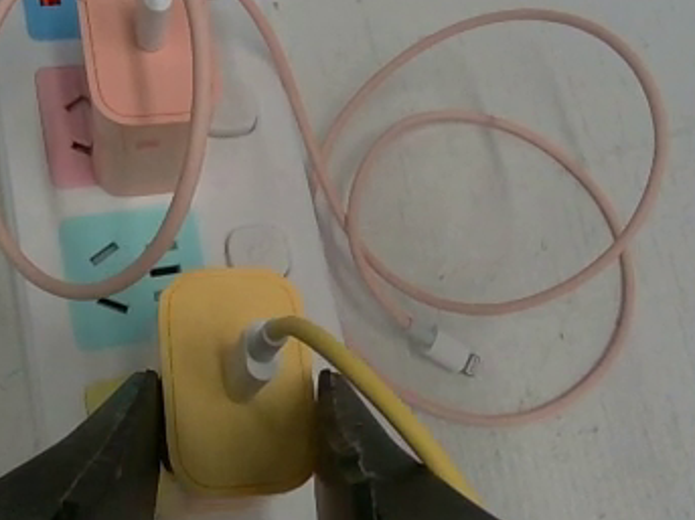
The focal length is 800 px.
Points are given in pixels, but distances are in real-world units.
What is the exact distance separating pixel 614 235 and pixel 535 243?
2.9 cm

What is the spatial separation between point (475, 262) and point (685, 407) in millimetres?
81

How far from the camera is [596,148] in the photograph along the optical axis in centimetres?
27.5

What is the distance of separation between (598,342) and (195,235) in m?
0.132

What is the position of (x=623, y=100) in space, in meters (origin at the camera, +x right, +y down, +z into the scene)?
(0.094, -0.054, 0.284)

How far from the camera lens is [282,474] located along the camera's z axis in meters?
0.134

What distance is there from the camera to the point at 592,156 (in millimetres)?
274

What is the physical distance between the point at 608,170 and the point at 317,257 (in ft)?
0.369

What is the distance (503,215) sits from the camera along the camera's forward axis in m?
0.258

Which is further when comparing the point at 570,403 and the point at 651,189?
the point at 651,189

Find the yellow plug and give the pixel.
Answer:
(232, 355)

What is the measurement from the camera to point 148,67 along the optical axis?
0.545 feet

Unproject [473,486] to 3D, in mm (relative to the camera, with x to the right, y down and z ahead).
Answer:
(36, 65, 229)

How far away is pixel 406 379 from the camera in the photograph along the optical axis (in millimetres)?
233

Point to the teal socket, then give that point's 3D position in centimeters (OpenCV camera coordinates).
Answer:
(94, 326), at (-6.1, 1.6, 18.6)

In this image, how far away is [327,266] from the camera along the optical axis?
23.6 centimetres

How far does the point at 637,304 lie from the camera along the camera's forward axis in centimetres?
26.2

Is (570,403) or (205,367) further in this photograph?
(570,403)

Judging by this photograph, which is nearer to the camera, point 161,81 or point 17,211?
point 161,81
